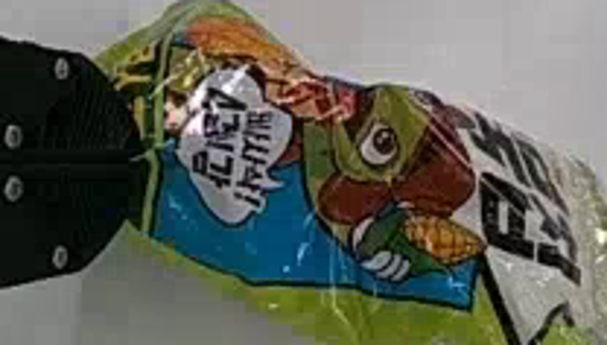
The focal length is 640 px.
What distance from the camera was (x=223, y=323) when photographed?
0.263 meters

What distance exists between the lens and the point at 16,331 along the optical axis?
23.6cm

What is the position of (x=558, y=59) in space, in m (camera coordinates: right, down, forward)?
(0.188, -0.083, 0.456)

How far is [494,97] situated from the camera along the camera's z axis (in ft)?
1.331

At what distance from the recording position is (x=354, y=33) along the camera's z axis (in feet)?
1.304

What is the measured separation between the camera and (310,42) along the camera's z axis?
1.247 feet

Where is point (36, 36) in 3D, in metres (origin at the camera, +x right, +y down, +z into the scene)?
(-0.132, -0.067, 0.319)

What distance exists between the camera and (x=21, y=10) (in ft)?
1.065

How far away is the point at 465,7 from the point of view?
45.5 cm

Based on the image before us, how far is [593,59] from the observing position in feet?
1.549

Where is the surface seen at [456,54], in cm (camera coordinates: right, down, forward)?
(10.3, -8.0, 42.0)

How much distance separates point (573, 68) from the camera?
45.6cm
